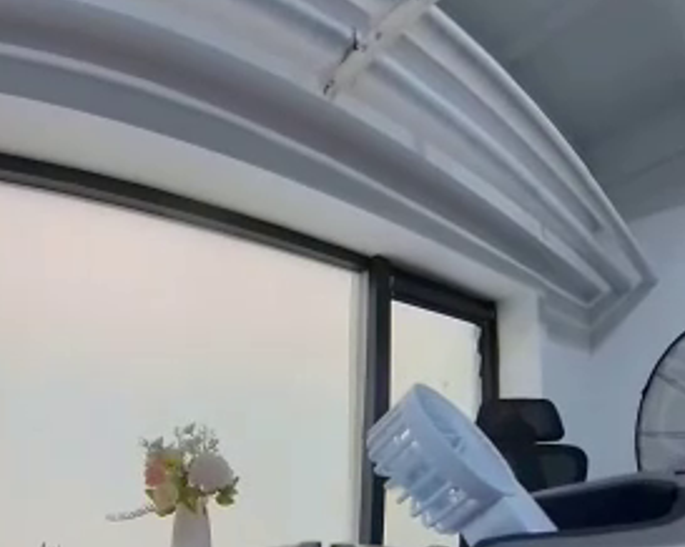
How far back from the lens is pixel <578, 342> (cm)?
Its depth is about 230.2 centimeters.
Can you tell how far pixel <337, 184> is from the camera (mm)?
Estimated at 1256 millimeters.
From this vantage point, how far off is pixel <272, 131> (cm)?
Looks like 115.0 centimeters.
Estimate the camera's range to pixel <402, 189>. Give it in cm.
Roughly 145.1 centimeters.
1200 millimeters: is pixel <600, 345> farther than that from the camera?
Yes
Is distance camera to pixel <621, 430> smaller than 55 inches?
No
